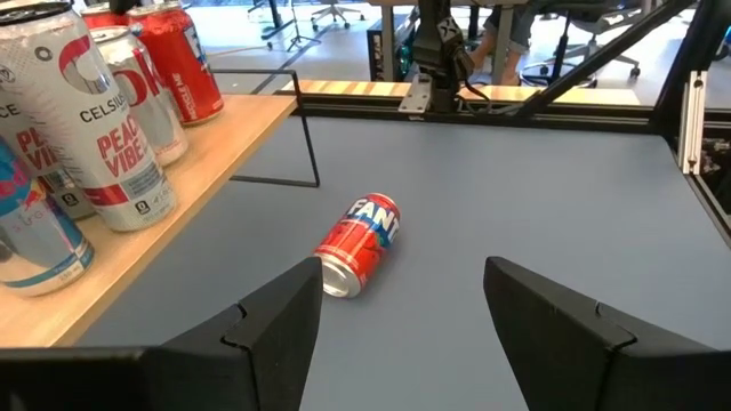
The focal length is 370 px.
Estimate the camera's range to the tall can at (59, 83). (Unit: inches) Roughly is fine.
8 inches
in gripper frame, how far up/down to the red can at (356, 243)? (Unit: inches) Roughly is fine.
down 4 inches
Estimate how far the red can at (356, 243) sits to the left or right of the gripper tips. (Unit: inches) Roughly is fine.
left 1 inch
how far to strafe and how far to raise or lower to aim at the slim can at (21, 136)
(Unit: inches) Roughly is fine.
left 10 inches, up 1 inch
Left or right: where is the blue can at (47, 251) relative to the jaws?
left
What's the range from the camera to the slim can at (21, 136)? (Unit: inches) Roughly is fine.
10 inches
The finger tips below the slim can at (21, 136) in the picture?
yes
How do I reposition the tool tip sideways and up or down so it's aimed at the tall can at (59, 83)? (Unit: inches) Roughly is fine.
left 8 inches, up 2 inches
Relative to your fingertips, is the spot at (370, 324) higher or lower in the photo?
lower
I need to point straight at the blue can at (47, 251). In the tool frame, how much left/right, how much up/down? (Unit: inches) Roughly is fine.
left 9 inches, down 2 inches
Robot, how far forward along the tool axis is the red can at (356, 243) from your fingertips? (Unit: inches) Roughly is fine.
10 inches
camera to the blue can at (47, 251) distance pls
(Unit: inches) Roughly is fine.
9 inches
